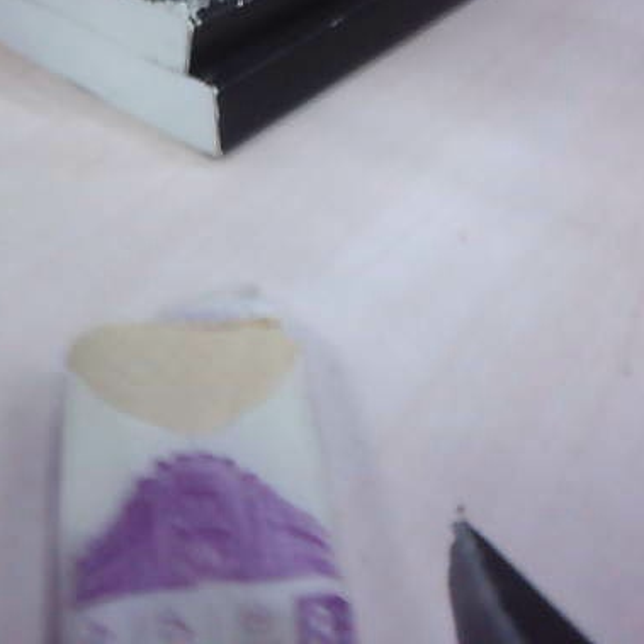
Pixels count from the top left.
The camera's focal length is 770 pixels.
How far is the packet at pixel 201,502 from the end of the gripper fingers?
Around 4.7 centimetres to the packet at pixel 201,502.
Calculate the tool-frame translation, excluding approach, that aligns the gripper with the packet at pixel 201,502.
Move the gripper 0.4 centimetres to the right and 3.1 centimetres down.
